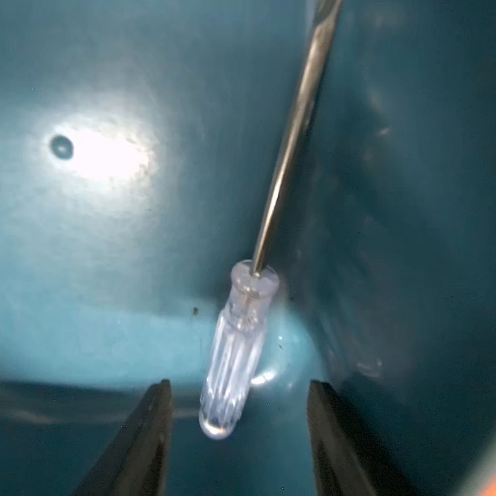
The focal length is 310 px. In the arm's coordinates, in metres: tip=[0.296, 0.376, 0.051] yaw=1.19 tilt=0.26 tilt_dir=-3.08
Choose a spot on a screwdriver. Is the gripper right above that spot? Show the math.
Screwdriver: pixel (238, 348)
Where the gripper would land: (249, 366)
Gap right in the image ≈ -0.004 m
Gap up in the image ≈ 0.007 m
Image right, in the arm's axes = (cos(yaw), sin(yaw)) = (cos(1.19), sin(1.19)) = (0.372, 0.928)
Image up, in the arm's axes = (-sin(yaw), cos(yaw)) = (-0.928, 0.372)
Move = gap right × image right + gap up × image up = -0.004 × (0.372, 0.928) + 0.007 × (-0.928, 0.372) = (-0.008, -0.001) m
New position = tip + move = (0.296, 0.376) + (-0.008, -0.001) = (0.288, 0.375) m
Length of the move = √((-0.008)² + (-0.001)²) = 0.008 m
Lined up (within 0.02 m)? 0.008 < 0.02, so yes
